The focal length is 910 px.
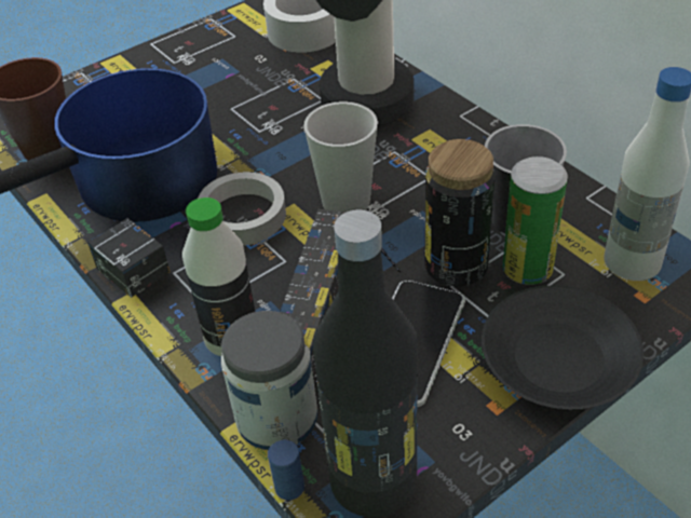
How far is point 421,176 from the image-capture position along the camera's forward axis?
1.075m

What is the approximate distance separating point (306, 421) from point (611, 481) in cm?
100.7

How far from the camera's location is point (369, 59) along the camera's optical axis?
1.103 meters

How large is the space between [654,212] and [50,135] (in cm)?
69.9

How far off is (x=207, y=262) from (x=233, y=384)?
117mm

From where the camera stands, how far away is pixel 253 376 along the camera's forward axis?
2.432ft

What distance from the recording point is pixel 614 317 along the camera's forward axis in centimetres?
88.0

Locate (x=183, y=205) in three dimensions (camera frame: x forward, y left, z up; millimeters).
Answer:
(1050, 186, 61)

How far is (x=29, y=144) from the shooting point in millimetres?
1104

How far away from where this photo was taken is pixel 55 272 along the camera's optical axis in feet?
6.857

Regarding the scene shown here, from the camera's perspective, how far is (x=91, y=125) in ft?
3.627

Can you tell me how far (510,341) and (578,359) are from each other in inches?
2.62

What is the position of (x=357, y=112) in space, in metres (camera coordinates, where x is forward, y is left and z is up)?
(0.998, -0.014, 0.160)

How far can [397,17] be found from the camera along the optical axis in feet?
5.056

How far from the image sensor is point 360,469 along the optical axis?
716 millimetres

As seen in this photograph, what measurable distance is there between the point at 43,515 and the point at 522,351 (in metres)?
1.118

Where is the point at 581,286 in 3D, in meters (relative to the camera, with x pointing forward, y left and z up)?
(0.937, -0.244, -0.029)

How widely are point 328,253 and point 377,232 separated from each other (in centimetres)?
35.7
